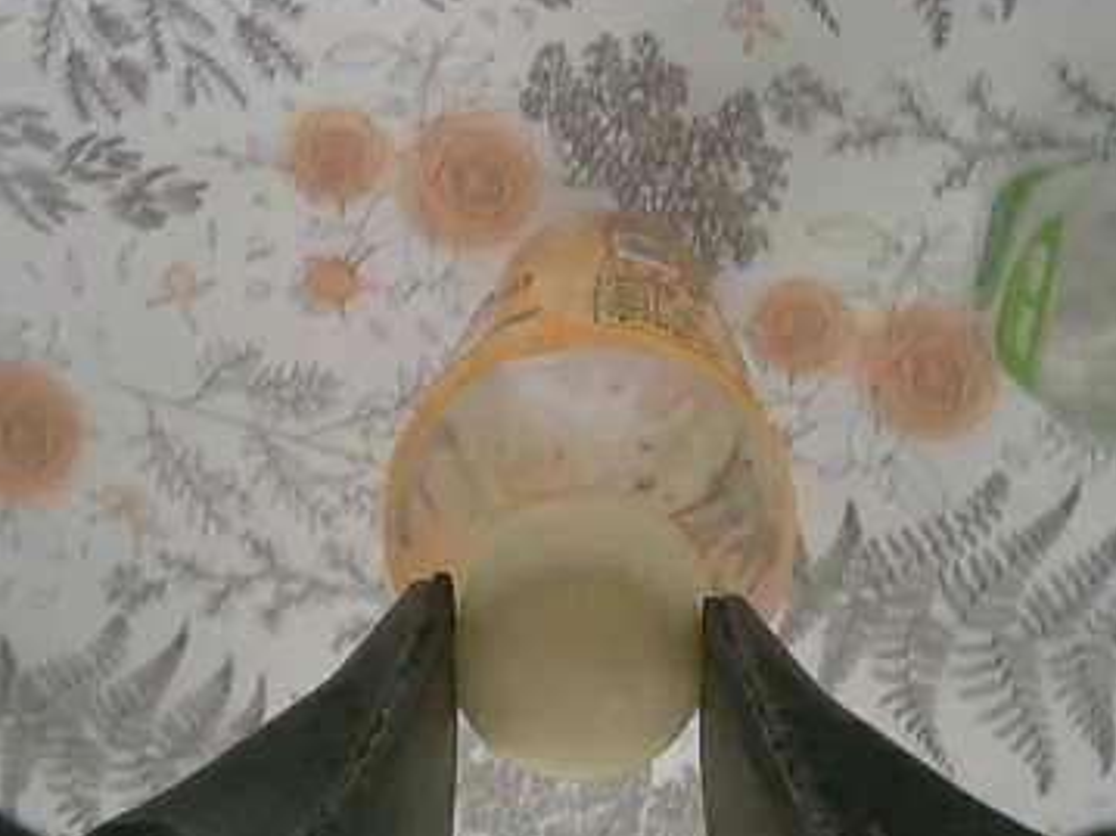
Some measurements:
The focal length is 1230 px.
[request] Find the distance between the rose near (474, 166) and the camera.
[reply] about 362 millimetres
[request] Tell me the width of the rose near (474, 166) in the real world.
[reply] about 41 millimetres
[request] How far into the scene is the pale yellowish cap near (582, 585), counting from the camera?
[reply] about 141 millimetres
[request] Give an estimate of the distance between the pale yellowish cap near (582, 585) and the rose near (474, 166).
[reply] about 246 millimetres
